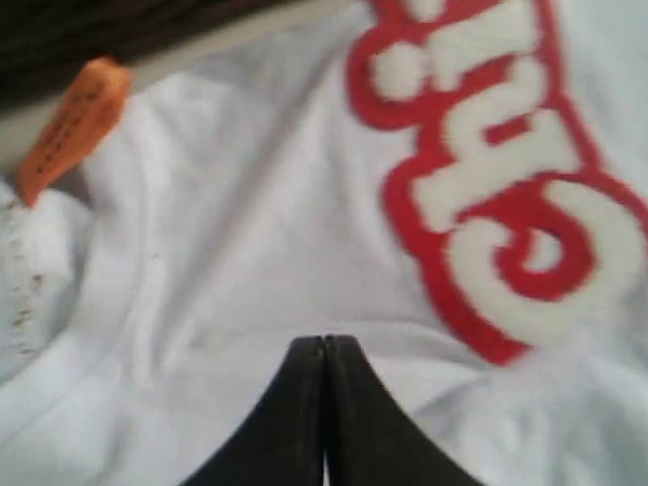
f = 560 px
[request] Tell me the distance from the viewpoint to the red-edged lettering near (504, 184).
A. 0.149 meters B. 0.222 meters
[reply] B
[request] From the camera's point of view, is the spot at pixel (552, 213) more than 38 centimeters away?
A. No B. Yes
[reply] A
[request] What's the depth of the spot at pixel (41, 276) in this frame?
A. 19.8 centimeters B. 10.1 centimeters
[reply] A
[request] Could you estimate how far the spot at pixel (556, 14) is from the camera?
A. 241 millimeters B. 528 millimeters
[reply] A
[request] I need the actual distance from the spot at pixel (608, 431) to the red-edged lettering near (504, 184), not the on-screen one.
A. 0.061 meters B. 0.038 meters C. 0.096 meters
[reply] C
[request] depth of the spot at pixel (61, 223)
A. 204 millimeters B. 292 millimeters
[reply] A
